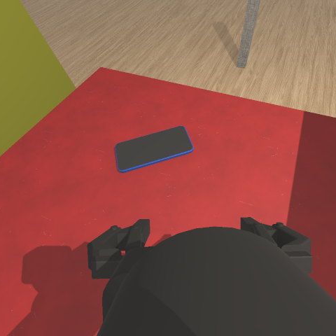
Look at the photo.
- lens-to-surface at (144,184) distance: 1.1 ft
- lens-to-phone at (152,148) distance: 1.2 ft
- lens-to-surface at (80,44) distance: 7.3 ft
